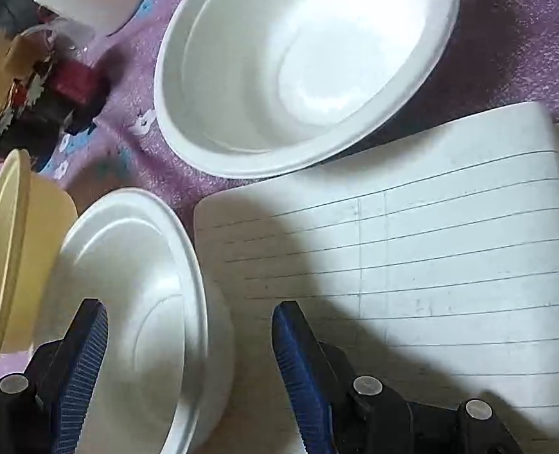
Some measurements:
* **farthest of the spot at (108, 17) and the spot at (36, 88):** spot at (108, 17)
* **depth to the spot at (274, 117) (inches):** 7
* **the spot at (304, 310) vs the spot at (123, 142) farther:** spot at (123, 142)
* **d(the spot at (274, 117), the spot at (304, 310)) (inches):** 3
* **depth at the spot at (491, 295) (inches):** 3
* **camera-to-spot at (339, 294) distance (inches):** 5
